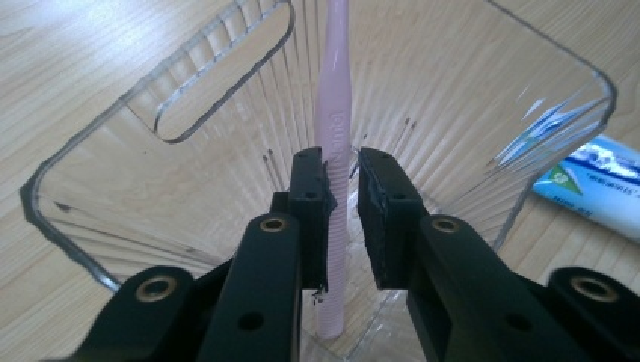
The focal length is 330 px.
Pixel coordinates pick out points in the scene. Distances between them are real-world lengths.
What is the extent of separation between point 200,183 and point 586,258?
213mm

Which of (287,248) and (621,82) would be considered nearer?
(287,248)

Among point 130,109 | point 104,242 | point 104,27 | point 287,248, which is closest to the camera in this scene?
point 287,248

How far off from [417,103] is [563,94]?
0.096m

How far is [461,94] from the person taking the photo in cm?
20.9

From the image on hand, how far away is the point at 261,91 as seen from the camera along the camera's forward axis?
20.9 cm

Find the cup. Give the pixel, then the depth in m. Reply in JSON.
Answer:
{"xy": [83, 151], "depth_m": 0.193}

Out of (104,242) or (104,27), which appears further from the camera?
(104,27)

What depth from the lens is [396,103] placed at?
20.6 centimetres

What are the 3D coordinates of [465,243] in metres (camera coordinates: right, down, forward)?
(0.031, 0.013, 0.070)

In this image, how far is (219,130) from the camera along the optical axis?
199mm

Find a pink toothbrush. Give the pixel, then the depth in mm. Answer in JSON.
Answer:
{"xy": [334, 91], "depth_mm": 96}

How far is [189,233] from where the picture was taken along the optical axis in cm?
17.5

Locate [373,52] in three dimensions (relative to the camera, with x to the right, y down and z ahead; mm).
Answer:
(36, -87, 221)

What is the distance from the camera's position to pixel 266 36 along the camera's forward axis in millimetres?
226

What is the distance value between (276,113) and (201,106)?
0.048m

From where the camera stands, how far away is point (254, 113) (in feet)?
0.665

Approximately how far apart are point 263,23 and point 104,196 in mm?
153

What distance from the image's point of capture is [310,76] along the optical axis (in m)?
0.213
